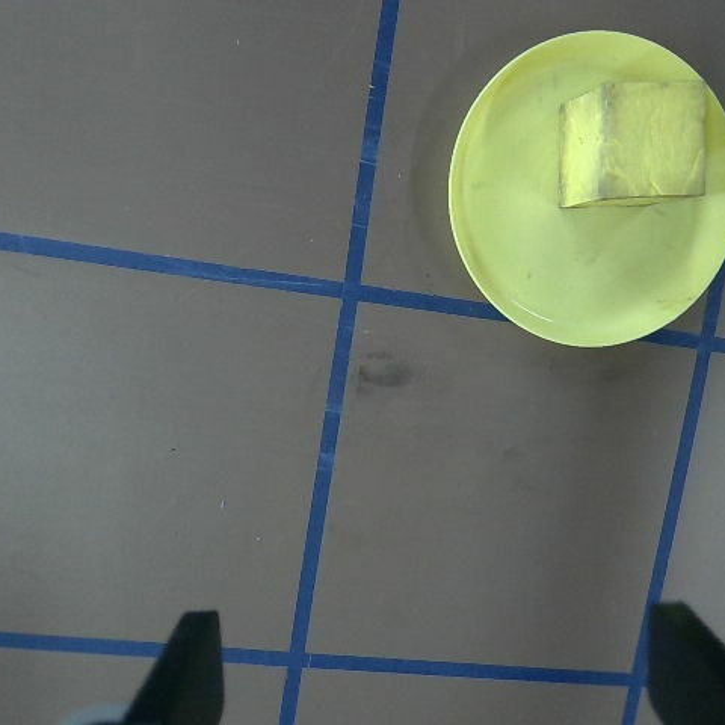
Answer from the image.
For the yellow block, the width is 8 cm.
